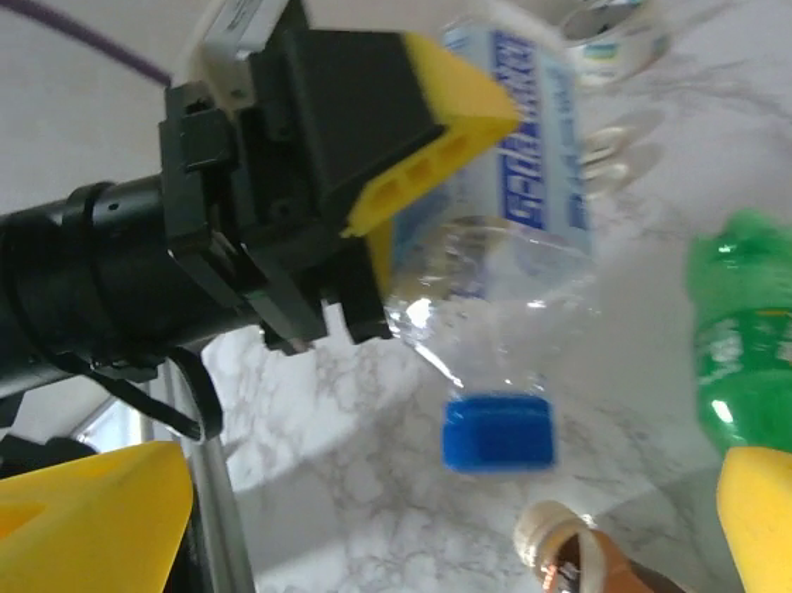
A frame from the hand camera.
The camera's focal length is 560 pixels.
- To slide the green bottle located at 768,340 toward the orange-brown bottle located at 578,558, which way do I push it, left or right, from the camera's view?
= left
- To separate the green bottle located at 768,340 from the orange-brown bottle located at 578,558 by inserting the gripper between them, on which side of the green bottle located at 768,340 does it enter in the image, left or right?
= left
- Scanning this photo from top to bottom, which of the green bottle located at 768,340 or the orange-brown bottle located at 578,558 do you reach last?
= the orange-brown bottle
